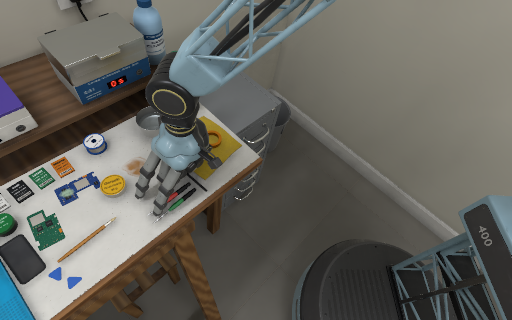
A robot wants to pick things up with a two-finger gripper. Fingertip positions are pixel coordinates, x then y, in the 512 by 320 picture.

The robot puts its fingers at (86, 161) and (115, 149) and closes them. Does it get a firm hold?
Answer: No

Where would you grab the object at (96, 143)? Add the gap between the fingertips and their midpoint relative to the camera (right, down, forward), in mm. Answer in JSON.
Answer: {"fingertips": [[81, 151], [110, 140]], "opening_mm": 68, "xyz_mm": [-399, -35, 728]}

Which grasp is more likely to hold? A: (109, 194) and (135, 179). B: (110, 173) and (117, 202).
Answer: B

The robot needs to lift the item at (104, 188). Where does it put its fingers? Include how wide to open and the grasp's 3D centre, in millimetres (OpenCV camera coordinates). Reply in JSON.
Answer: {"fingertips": [[98, 195], [130, 180]], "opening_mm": 74, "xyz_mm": [-328, 64, 677]}

